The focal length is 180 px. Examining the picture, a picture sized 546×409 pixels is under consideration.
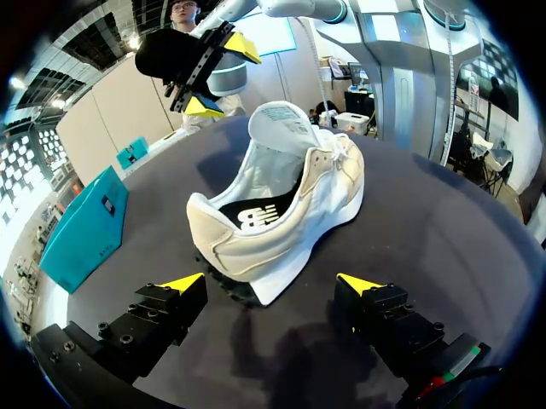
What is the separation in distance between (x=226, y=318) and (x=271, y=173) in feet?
0.565

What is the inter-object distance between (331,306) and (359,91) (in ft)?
8.857

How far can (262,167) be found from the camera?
0.645 ft

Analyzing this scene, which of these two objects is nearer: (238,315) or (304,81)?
(238,315)

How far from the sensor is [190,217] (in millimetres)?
127

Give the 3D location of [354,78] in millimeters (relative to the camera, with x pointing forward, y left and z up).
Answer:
(1900, -1197, 1877)

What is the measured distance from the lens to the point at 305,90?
2290 mm

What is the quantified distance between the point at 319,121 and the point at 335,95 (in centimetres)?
63.6

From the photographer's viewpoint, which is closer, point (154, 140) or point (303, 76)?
point (154, 140)

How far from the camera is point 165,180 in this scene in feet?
1.613

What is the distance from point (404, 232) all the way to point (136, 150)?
69.32 inches

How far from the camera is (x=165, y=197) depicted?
40.9cm

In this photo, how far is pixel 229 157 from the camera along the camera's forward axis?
47.7 cm

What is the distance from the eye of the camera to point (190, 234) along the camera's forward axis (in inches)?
11.14

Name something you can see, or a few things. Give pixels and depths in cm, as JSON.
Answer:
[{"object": "tongue", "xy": [286, 119], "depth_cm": 15.9}, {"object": "black insole", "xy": [257, 217], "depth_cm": 17.8}]

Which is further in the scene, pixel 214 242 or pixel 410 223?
pixel 410 223

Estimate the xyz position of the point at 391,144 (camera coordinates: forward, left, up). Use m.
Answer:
(0.347, -0.289, 0.155)

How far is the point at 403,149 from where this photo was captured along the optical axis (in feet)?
1.049
